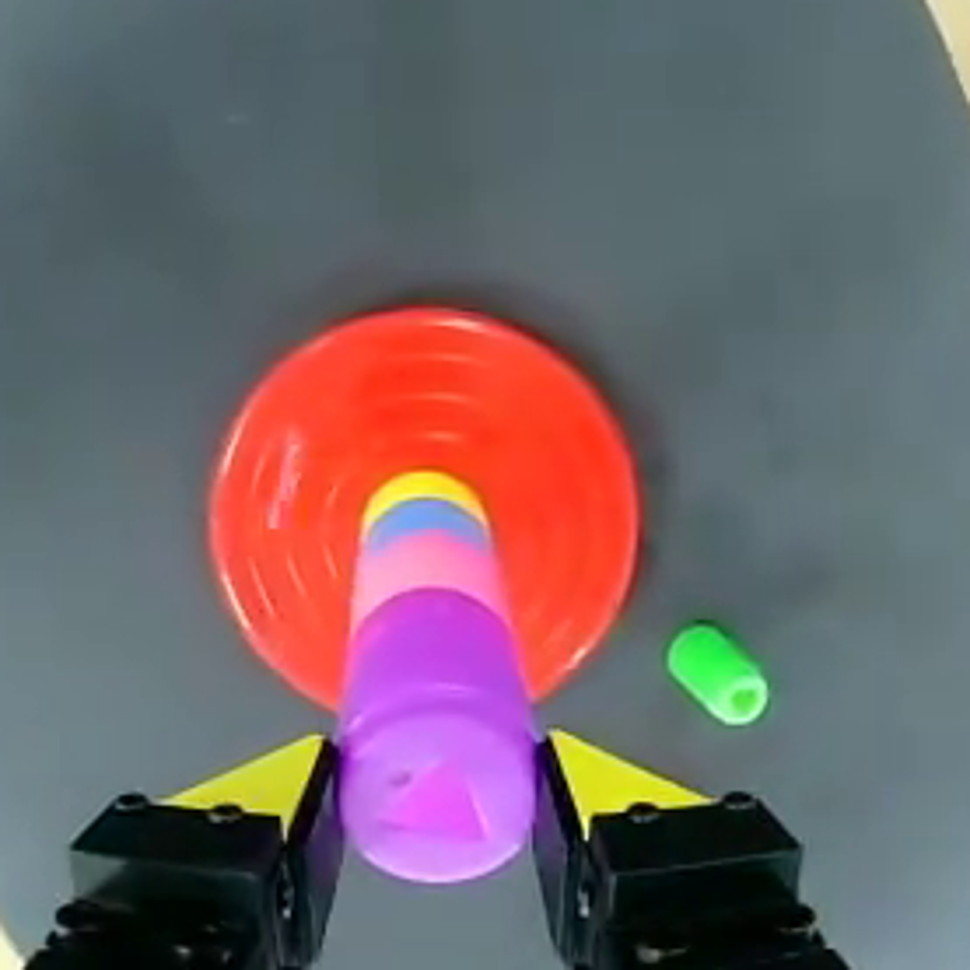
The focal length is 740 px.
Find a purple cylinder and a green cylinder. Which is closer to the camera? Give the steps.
Purple cylinder: at (439, 726), depth ≈ 10.1 cm
Green cylinder: at (709, 667), depth ≈ 28.6 cm
Depths: 10.1 < 28.6
Closer: purple cylinder
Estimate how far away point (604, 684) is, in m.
0.314
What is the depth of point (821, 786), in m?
0.329
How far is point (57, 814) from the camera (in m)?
0.311
